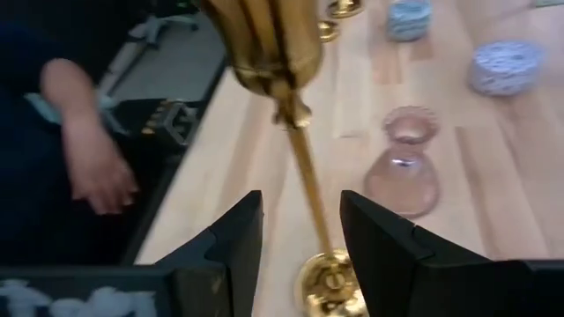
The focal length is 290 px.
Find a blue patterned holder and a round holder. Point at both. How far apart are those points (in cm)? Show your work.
Blue patterned holder: at (406, 20), depth ≈ 40.2 cm
Round holder: at (506, 62), depth ≈ 30.0 cm
Difference in the image plane ≈ 11.0 cm
Depth difference = 40.2 - 30.0 = 10.2 cm
Distance = sqrt(difference in the image plane^2 + depth difference^2) = sqrt(11.0^2 + 10.2^2) = 15.0 cm
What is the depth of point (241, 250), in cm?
6.7
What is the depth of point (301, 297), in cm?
23.6
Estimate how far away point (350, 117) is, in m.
0.356
